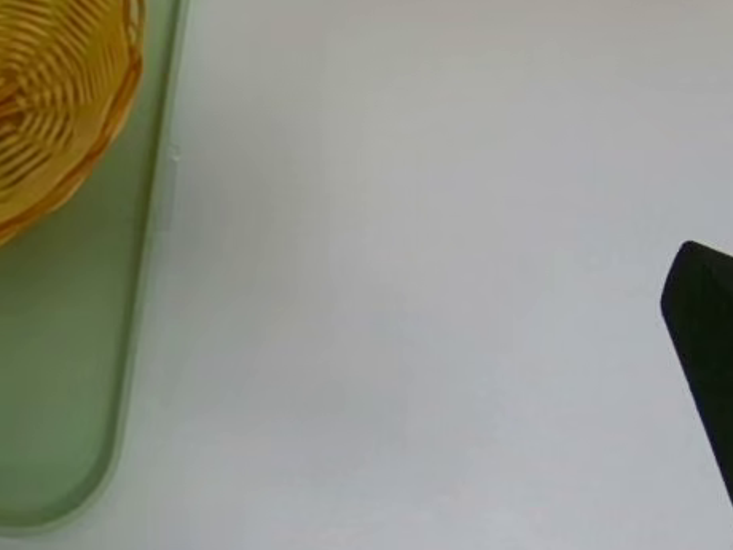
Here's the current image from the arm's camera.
Guess how far the point at 658,423 is from the lens. [metres] Format: JSON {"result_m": 0.366}
At what distance from the camera does the green tray at 90,381 appear? [metres] Format: JSON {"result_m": 0.342}
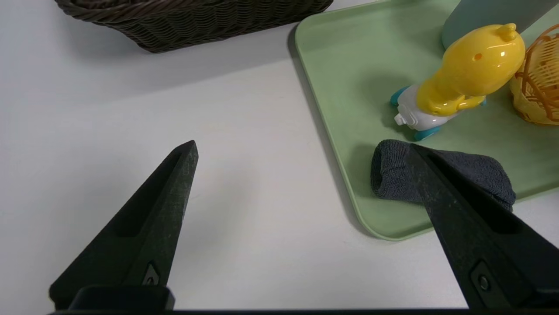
Guess how far the yellow duck toy at 463,82 is from the lens. [metres] Format: JSON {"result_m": 0.220}
At what distance from the camera does the point at 510,260 appear? [metres] Format: JSON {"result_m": 0.065}
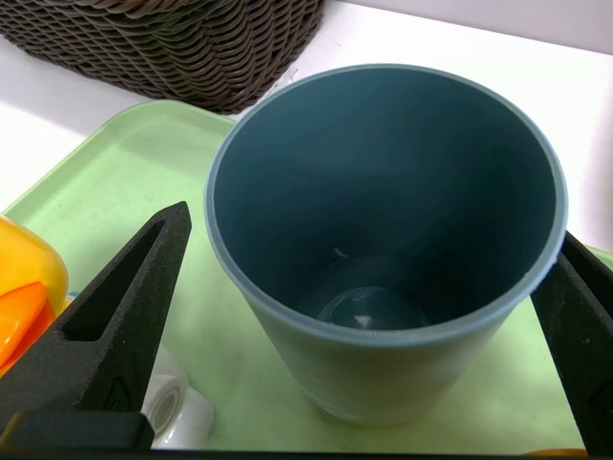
Guess how far the point at 235,236 is from the lens. [metres] Format: JSON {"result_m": 0.095}
At what distance from the camera does the upright blue-grey cup at 384,243 appear? [metres] Format: JSON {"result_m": 0.142}
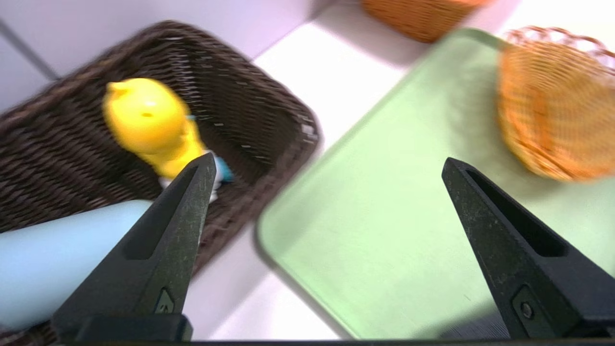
Guess how far the green tray at 384,216 is from the lens. [metres] Format: JSON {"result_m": 0.294}
At what distance from the camera does the small round yellow wicker bowl at 558,105 appear? [metres] Format: JSON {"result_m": 0.323}
